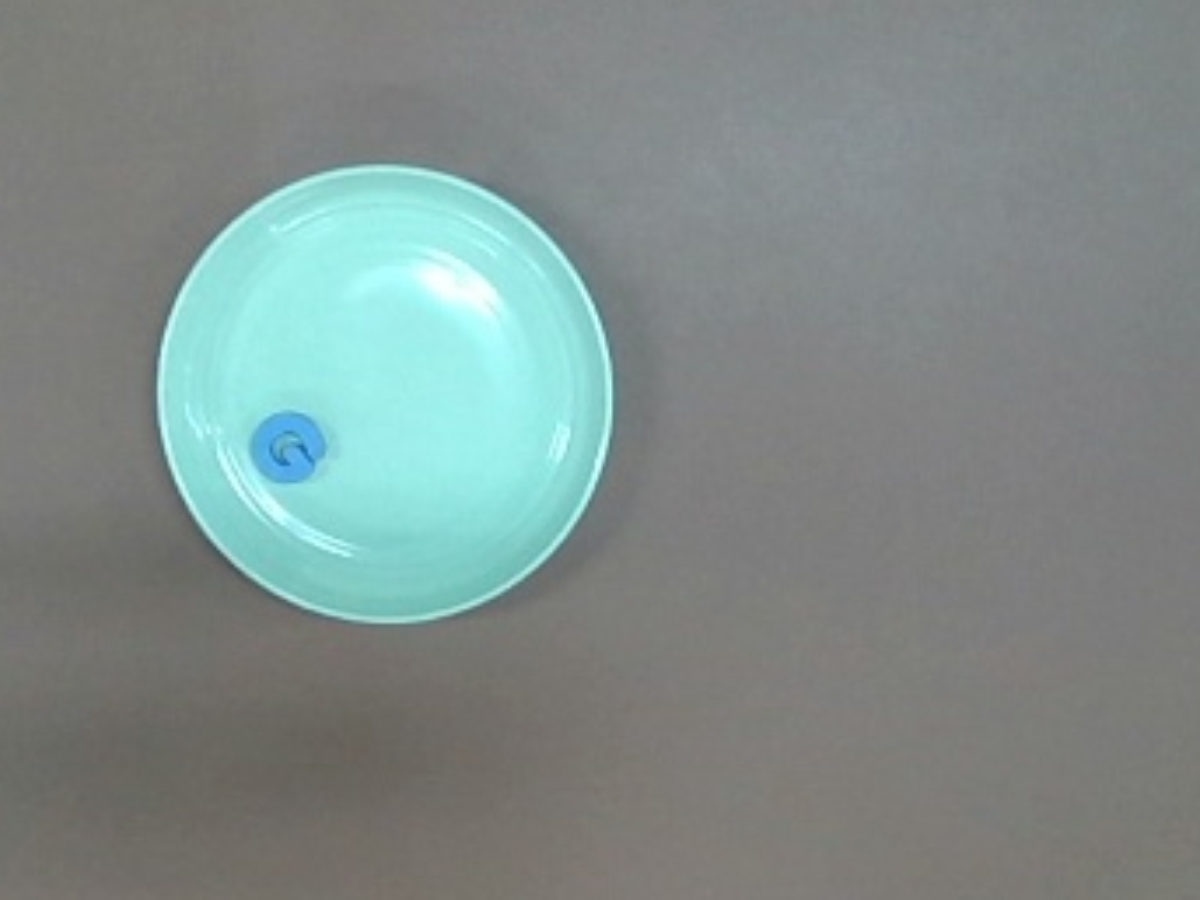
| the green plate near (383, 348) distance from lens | 605 millimeters |
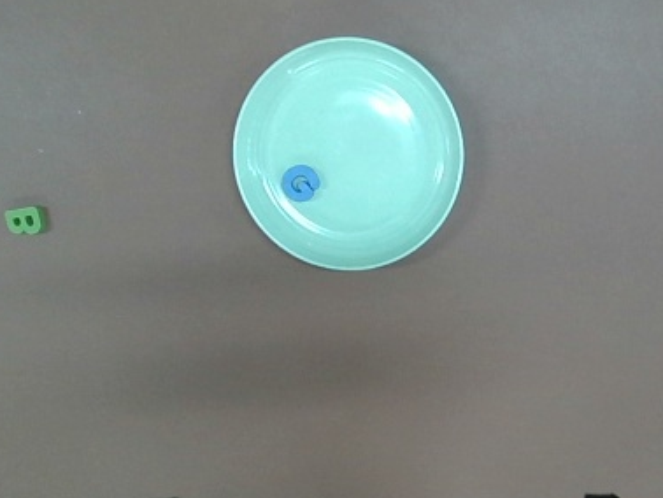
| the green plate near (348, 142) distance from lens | 600 millimeters |
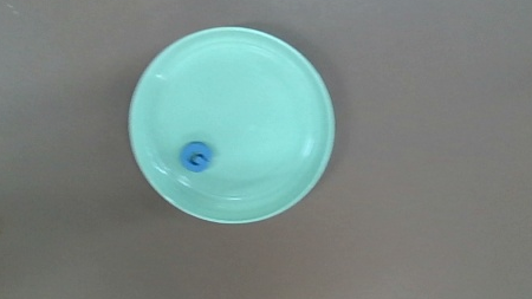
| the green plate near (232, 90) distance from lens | 457 millimeters |
